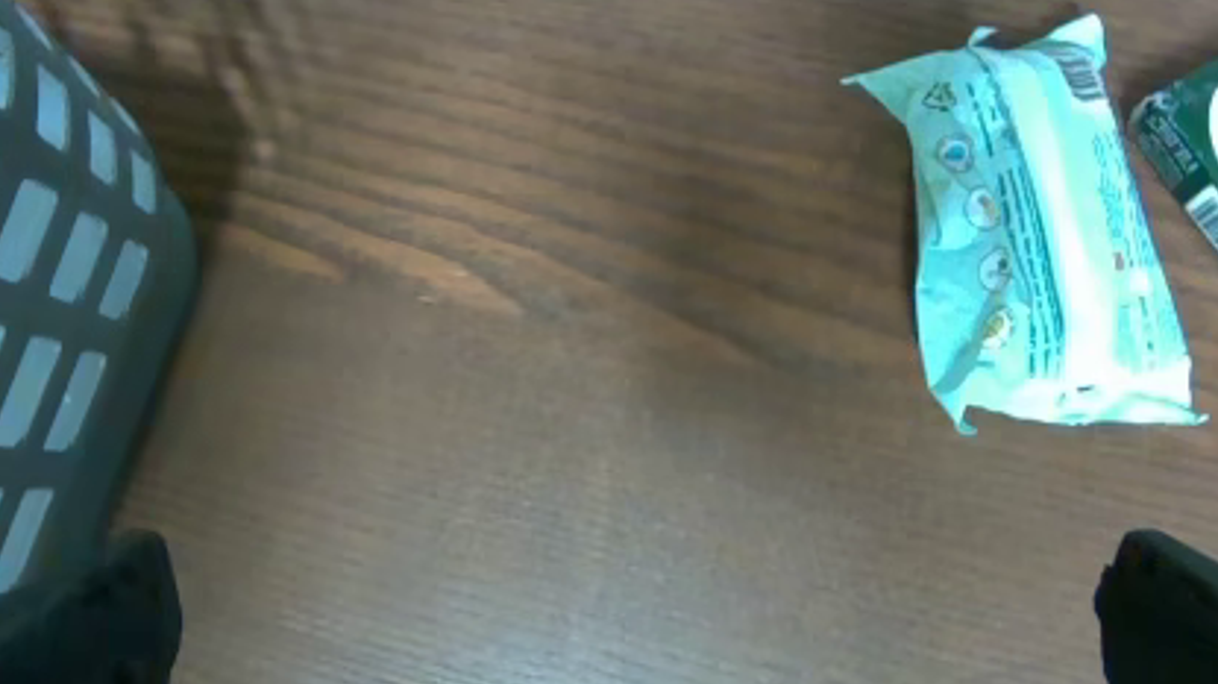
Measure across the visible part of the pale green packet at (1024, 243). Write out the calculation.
True size ≈ 11.0 cm
Opposite edges: (971, 41), (1072, 425)
Size in pixels = sqrt((1072 - 971)^2 + (425 - 41)^2) = 397 px
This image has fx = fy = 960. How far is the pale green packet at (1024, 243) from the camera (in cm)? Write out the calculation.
Depth = focal length * true size / size in pixels = 960 * 11.0 / 397 = 26.6 cm
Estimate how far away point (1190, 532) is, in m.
0.26
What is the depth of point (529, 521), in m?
0.28
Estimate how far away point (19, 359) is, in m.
0.22
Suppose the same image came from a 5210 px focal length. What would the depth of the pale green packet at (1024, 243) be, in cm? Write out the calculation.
Depth = focal length * true size / size in pixels = 5210 * 11.0 / 397 = 144.4 cm
